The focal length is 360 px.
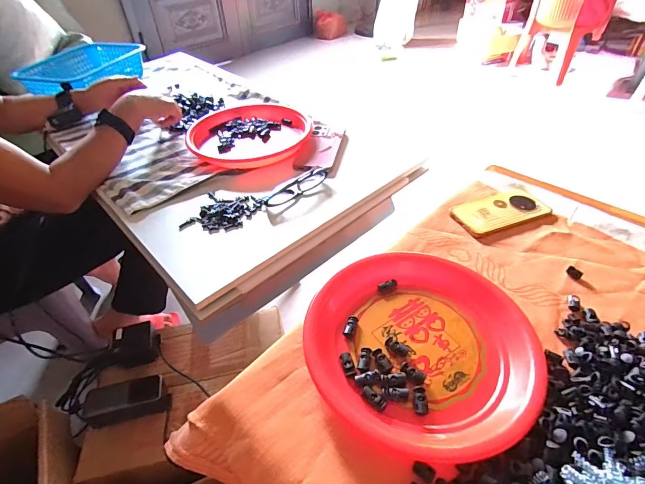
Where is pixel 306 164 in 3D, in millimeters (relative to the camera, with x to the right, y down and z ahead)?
(-31, -145, 683)

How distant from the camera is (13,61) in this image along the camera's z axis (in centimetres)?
130.3

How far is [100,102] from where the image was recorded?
857 mm

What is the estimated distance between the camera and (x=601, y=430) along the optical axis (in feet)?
1.09

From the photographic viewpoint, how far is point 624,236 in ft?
1.88

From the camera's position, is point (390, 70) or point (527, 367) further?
point (390, 70)

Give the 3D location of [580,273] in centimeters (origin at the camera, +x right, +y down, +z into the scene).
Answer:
(36.1, 4.5, 50.7)

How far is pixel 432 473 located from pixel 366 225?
0.51 metres

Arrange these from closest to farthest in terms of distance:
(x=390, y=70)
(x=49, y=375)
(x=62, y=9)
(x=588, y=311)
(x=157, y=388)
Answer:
(x=588, y=311), (x=157, y=388), (x=49, y=375), (x=62, y=9), (x=390, y=70)

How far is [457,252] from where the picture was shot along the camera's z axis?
550mm

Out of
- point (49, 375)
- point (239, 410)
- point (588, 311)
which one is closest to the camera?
point (239, 410)

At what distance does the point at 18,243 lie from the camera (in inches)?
26.85

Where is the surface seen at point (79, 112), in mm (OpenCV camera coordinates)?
(-574, -306, 855)

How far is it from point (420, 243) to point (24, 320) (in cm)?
76.7

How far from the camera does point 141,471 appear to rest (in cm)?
64.2

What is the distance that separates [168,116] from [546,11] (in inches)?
98.18

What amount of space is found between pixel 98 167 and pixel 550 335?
2.543 feet

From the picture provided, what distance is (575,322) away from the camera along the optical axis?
44.9cm

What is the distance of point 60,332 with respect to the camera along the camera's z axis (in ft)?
2.51

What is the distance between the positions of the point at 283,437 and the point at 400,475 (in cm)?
11.5

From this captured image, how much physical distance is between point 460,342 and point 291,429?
0.22m

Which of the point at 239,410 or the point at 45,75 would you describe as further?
the point at 45,75
